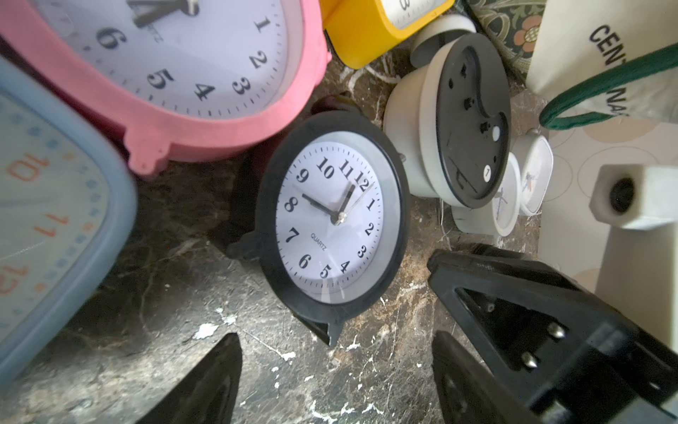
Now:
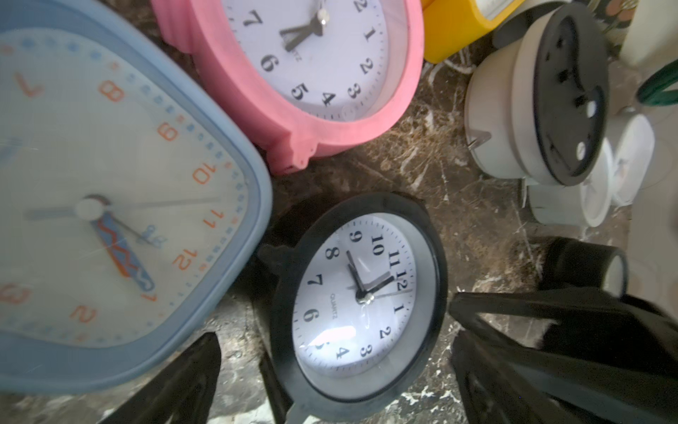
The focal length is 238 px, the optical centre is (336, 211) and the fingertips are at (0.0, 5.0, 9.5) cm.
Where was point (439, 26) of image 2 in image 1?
[351, 30]
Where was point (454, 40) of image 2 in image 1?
[370, 47]
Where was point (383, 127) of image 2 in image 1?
[268, 131]
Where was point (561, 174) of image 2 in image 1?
[467, 198]
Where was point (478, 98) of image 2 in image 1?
[393, 116]
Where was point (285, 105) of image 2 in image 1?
[117, 93]
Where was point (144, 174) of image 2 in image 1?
out of view
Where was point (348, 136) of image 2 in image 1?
[218, 137]
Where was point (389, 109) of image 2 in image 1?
[277, 110]
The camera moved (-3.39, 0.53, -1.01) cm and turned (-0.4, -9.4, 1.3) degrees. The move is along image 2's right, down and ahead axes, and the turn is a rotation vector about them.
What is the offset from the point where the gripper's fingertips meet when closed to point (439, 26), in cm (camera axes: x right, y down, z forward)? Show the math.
Match in image 1: (351, 30)
Lens distortion: small
Without the rotation = (351, 30) rotated by (0.4, 9.4, -1.3) degrees = (387, 22)
Disparity in x = 387 - 439 = -52 px
Pixels from centre = 387 - 336 = 51 px
Depth = (focal length * move right - pixels from centre * move ahead) / disparity = (238 * (-3.39) - 51 * (-1.01)) / (-52) = (-806.82 - (-51.51)) / (-52) = -755.31 / (-52) = 14.5 cm
Right of the camera ≈ 6.3 cm
Down from the camera ≈ -10.6 cm
Offset = (right, down, depth) - fingertips = (6.3, -10.6, 14.5) - (0.0, 5.0, 9.5) = (6.3, -15.6, 5.0) cm
Would closing now pinch that exact spot? no
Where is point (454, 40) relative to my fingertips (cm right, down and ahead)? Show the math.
Match in image 1: (370, 47)
Lens distortion: small
Without the rotation = (370, 47) rotated by (0.4, 9.4, -1.3) degrees = (407, 37)
Disparity in x = 407 - 454 = -47 px
Pixels from centre = 407 - 336 = 71 px
Depth = (focal length * move right - pixels from centre * move ahead) / disparity = (238 * (-3.39) - 71 * (-1.01)) / (-47) = (-806.82 - (-71.71)) / (-47) = -735.11 / (-47) = 15.6 cm
Right of the camera ≈ 7.8 cm
Down from the camera ≈ -10.5 cm
Offset = (right, down, depth) - fingertips = (7.8, -10.5, 15.6) - (0.0, 5.0, 9.5) = (7.8, -15.5, 6.1) cm
Would closing now pinch that exact spot? no
